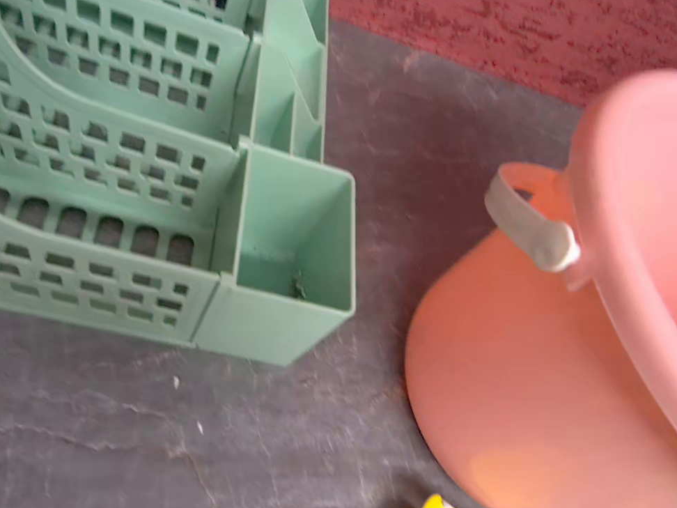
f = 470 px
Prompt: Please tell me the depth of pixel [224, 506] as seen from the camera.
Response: 0.250m

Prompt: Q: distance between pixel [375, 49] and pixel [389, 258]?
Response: 0.224m

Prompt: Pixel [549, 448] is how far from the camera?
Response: 0.234m

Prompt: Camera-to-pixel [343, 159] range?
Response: 0.410m

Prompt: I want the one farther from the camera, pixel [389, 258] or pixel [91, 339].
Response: Pixel [389, 258]

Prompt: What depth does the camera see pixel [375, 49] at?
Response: 0.497m

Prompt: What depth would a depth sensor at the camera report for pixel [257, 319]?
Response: 0.243m

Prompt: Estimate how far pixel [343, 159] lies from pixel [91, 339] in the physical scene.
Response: 0.246m

